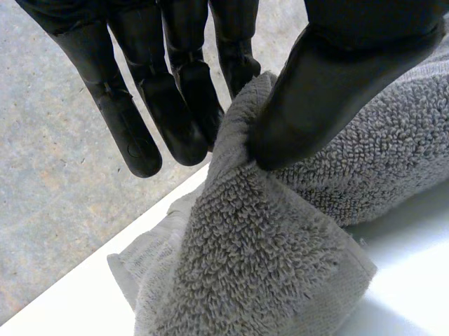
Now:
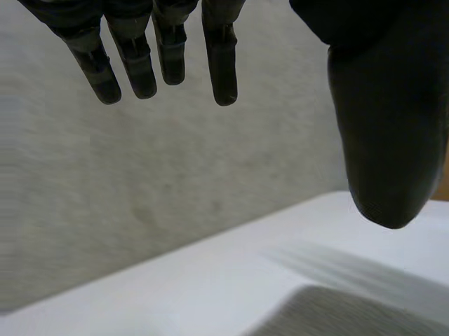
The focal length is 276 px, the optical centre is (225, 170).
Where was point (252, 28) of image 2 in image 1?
out of view
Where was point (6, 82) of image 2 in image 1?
out of view
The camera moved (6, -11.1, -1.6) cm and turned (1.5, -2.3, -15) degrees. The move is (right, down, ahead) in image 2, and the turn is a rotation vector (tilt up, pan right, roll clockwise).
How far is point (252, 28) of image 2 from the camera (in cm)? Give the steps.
Match in image 1: out of view, so can't triangulate
Depth by eye: about 66.0 cm
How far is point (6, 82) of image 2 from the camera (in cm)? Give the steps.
Match in image 1: out of view, so can't triangulate
Depth by eye: about 48.1 cm
